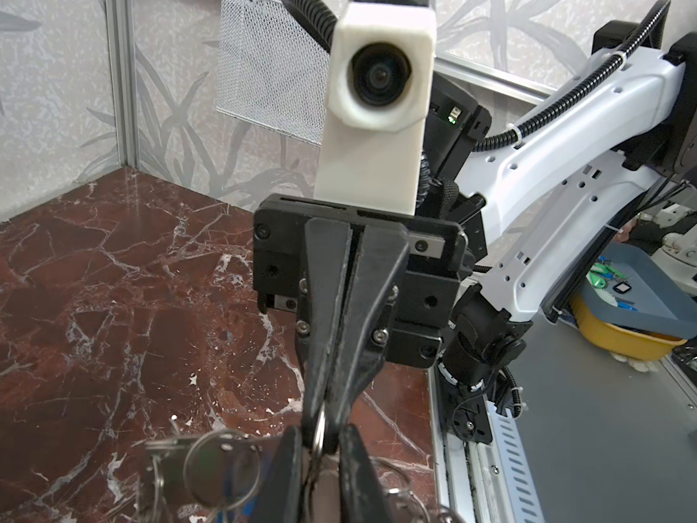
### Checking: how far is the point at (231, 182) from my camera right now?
764 millimeters.

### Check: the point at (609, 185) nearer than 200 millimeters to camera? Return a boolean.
False

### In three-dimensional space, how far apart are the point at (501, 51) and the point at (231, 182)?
598 millimeters.

